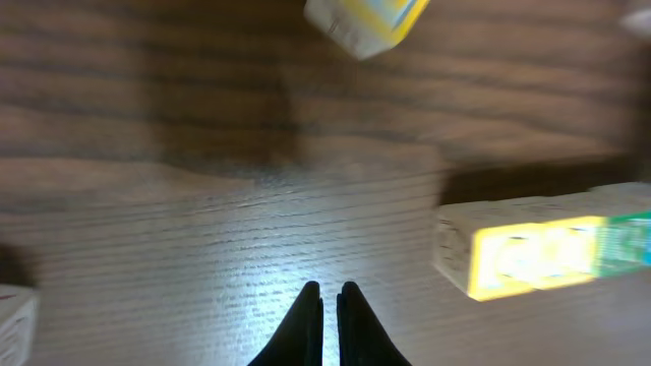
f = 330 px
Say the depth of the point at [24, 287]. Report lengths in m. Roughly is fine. Roughly 0.12 m from the viewpoint.
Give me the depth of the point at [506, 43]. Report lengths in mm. Close to 141 mm.
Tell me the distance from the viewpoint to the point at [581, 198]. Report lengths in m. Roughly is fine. 0.16 m, roughly.
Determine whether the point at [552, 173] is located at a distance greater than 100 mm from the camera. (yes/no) Yes
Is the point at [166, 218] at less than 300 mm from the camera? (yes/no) Yes
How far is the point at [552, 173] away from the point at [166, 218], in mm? About 178 mm apart.
